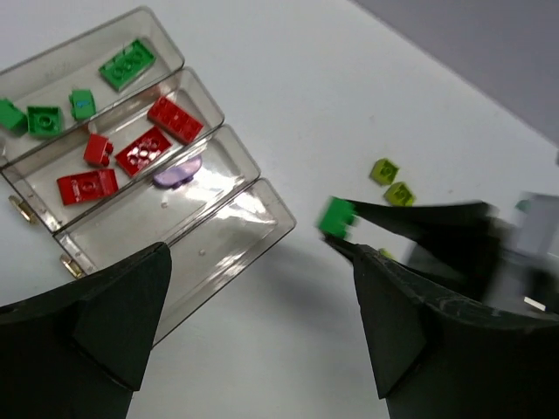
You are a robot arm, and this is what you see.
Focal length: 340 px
With x set to the small green four-stud square brick seen at x=385, y=170's center column, would img[:, x:] contain the small green lego seen at x=119, y=72's center?
1) yes
2) no
2
If paper is unrolled rightward across the image from beyond both, which of the small green lego seen at x=119, y=72 or the small green four-stud square brick seen at x=385, y=170 vanishes under it second?
1) the small green lego
2) the small green four-stud square brick
2
